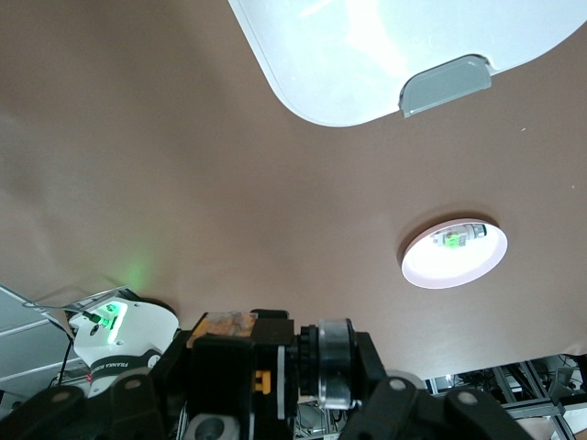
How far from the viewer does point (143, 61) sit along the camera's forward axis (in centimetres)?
38.0

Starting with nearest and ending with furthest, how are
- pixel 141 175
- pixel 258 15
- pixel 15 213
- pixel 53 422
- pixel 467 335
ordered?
pixel 53 422, pixel 258 15, pixel 141 175, pixel 15 213, pixel 467 335

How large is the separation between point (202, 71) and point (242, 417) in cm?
36.6

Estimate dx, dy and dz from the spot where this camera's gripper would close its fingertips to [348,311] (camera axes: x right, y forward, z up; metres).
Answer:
(0.125, 0.610, -0.128)

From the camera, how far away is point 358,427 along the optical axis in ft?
0.280

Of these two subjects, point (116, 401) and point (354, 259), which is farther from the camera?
point (354, 259)

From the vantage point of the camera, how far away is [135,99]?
0.409 m

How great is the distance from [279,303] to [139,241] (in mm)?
305

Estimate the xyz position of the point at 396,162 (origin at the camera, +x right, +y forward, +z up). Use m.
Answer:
(0.140, 0.497, 0.086)

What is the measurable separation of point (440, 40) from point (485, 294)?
669mm

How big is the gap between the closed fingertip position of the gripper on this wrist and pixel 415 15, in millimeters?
223

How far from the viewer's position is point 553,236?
25.04 inches

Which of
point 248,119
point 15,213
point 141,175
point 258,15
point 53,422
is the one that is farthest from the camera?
point 15,213

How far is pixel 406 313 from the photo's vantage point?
799mm

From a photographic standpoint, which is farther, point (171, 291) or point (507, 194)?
point (171, 291)

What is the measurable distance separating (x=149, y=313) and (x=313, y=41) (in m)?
0.614

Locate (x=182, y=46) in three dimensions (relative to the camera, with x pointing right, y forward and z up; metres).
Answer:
(-0.119, 0.371, 0.187)

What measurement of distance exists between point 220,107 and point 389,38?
243 mm

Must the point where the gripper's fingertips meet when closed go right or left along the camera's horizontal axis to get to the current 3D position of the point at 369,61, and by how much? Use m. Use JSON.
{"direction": "right", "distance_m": 0.061}

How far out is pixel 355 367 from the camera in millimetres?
139

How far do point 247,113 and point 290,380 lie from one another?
14.11 inches

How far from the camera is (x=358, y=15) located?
0.223 m

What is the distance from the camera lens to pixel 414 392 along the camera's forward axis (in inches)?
4.30

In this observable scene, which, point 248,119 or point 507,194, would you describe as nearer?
point 248,119

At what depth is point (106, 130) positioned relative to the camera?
43.4cm

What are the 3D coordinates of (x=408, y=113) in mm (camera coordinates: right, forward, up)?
(85, 268, 84)

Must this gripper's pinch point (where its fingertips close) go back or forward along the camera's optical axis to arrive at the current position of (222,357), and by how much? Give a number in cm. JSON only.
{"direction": "back", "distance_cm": 3.5}
